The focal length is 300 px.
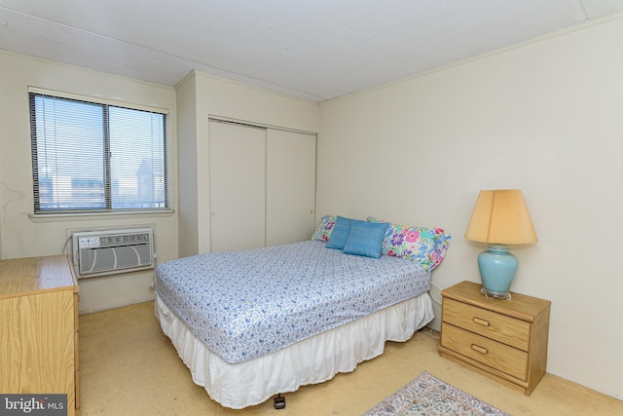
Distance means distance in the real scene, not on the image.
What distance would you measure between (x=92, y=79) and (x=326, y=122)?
2533 mm

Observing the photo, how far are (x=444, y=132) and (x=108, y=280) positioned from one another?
12.0 feet

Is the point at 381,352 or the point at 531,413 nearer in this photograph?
the point at 531,413

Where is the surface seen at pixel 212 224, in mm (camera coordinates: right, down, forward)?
(-1059, 177, 3178)

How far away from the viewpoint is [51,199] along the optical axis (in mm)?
2818

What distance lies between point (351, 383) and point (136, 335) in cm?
190

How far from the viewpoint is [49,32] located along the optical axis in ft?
7.18

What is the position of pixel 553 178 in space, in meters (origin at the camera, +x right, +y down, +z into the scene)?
(1.72, -0.21, 2.11)

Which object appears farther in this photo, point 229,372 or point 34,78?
point 34,78

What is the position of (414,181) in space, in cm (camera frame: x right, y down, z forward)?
(102, -26, 293)

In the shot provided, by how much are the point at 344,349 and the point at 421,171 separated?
1776mm

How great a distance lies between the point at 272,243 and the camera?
370 centimetres

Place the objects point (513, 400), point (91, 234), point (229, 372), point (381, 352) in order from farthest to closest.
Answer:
point (91, 234) > point (381, 352) > point (513, 400) > point (229, 372)

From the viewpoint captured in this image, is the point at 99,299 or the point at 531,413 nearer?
the point at 531,413

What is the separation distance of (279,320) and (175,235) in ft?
7.69

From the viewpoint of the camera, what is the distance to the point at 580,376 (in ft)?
6.62

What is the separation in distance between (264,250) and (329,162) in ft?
5.03

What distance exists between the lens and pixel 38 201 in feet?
9.04

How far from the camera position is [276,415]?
1.70m

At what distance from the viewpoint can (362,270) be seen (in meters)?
2.37

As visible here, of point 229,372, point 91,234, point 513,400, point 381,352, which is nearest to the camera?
point 229,372

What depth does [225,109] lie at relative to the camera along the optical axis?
3.09 meters

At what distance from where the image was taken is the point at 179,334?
6.87ft
